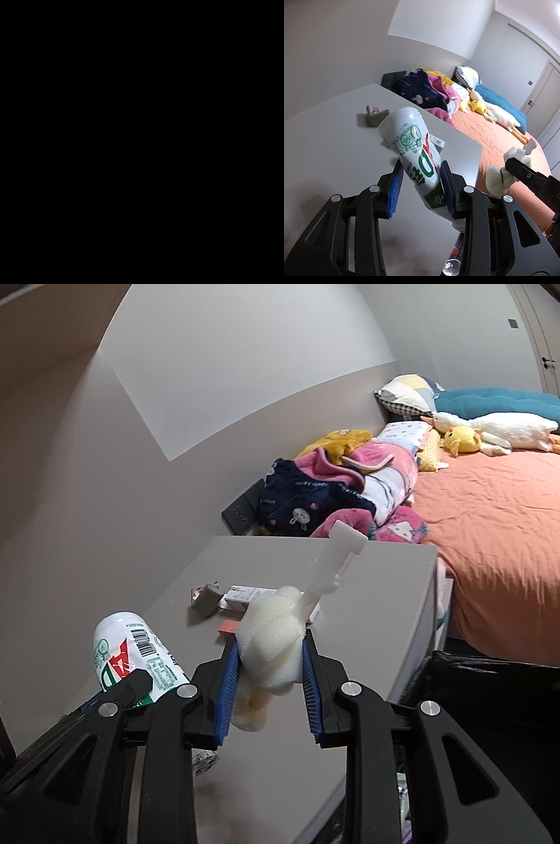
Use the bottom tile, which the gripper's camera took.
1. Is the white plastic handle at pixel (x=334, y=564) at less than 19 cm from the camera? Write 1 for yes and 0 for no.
1
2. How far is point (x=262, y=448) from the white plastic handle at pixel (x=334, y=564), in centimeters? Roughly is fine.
71 cm.
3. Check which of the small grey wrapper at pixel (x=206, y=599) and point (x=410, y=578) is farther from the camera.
The small grey wrapper at pixel (x=206, y=599).
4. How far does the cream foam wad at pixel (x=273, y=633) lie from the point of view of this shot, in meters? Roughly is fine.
0.11 m.
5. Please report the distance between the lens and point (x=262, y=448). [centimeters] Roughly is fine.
72 cm.
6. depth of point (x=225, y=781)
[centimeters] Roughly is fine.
19 cm.
